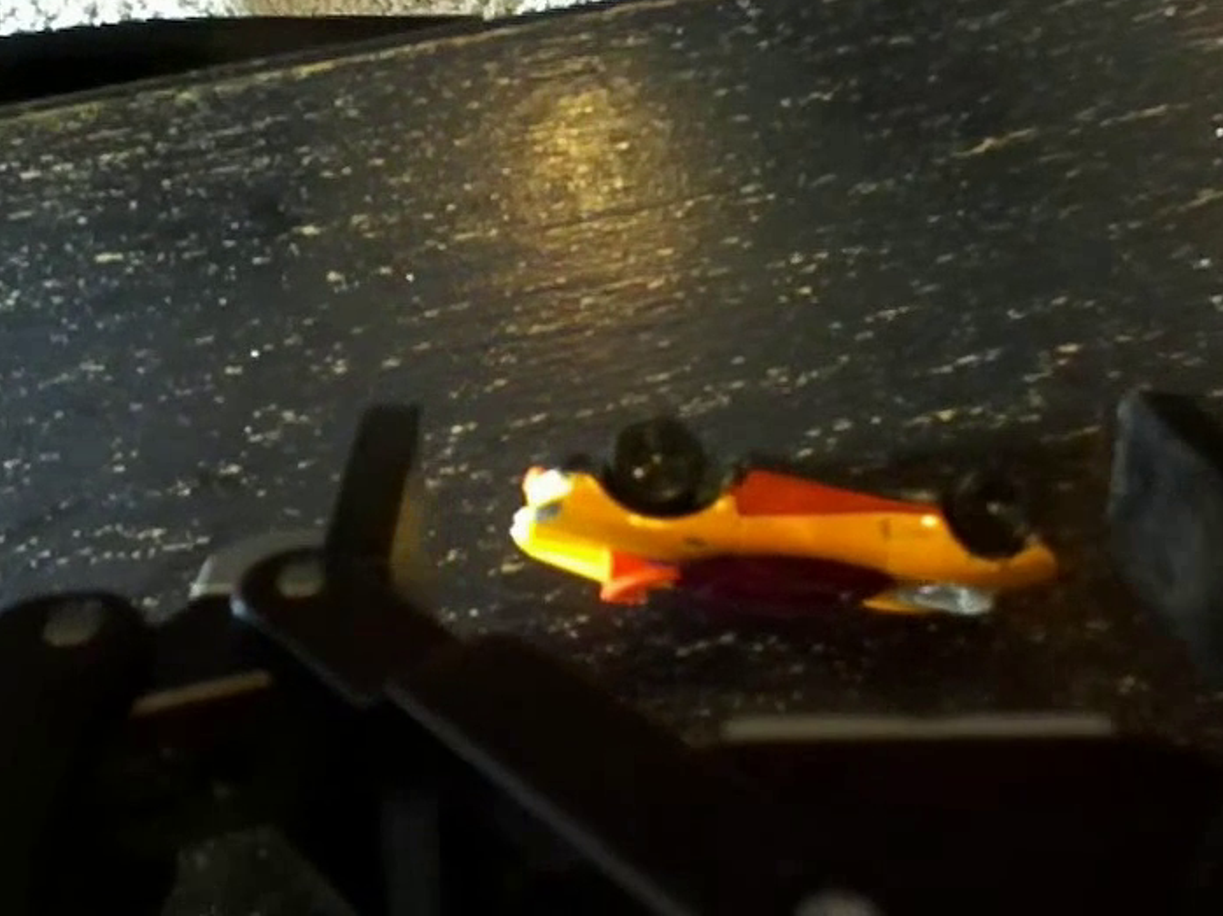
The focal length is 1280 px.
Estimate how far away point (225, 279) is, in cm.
20.4
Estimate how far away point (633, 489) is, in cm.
17.5
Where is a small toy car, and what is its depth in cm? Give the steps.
Pixel: (775, 542)
Edges: (525, 506), (1029, 528)
Apparent size = √((1029 − 525)² + (528 − 506)²) = 504 px
Actual size ≈ 6.9 cm
Depth = focal length × actual size / apparent size = 1280 × 6.9 / 504 = 17.5 cm
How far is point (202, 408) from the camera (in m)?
0.197
